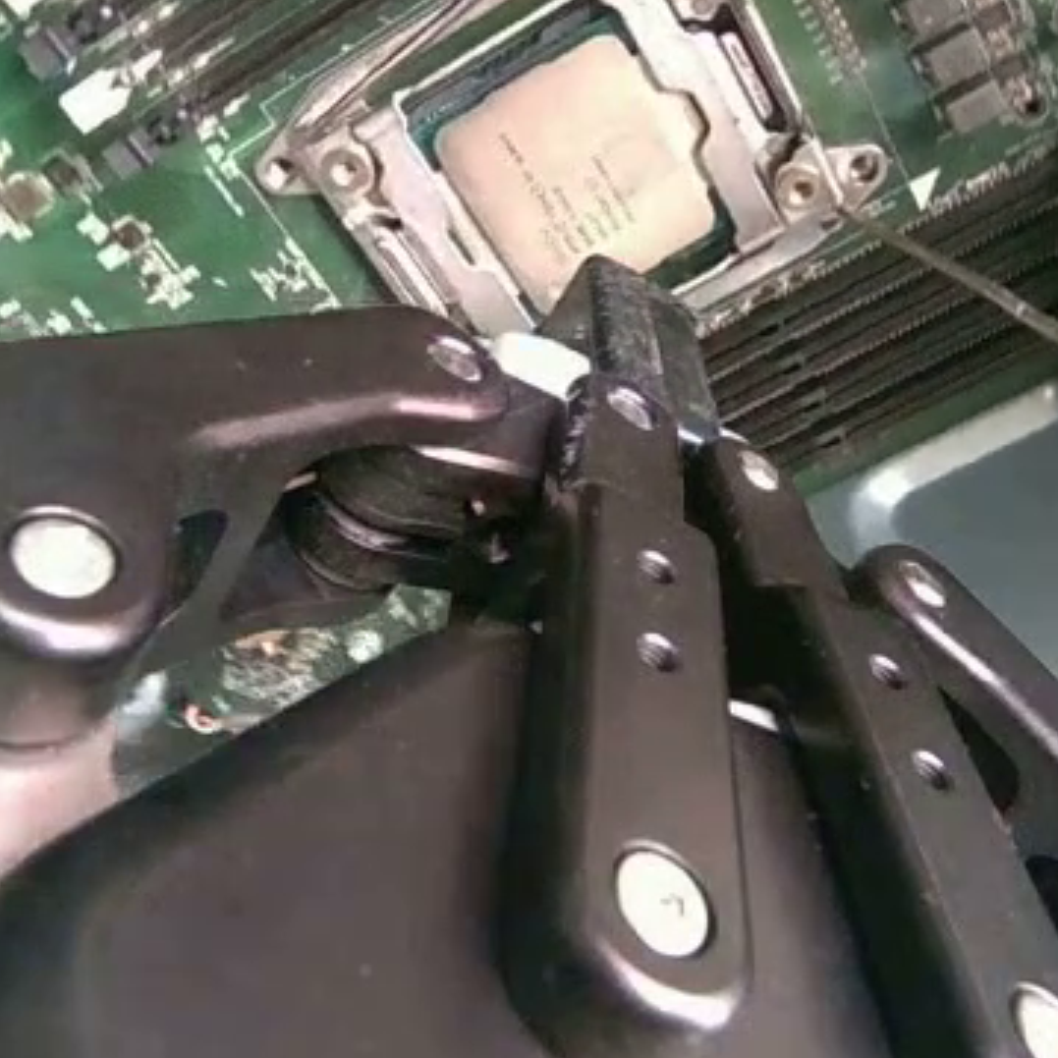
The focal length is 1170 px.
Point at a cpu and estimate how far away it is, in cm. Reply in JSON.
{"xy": [564, 178], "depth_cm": 21.5}
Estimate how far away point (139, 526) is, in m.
0.074
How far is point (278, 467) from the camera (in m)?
0.095
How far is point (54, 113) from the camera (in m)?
0.215
